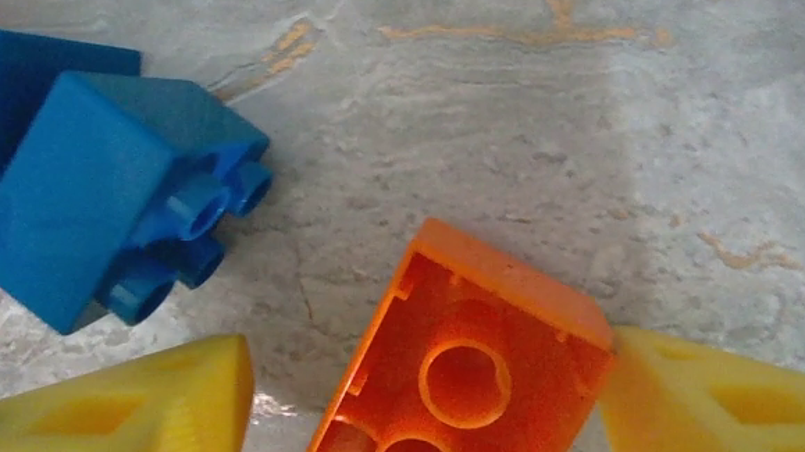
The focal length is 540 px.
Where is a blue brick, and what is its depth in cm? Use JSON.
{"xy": [125, 173], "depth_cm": 7.0}
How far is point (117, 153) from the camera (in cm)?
7.0
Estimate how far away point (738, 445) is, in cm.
5.6
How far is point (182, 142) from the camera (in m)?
0.073
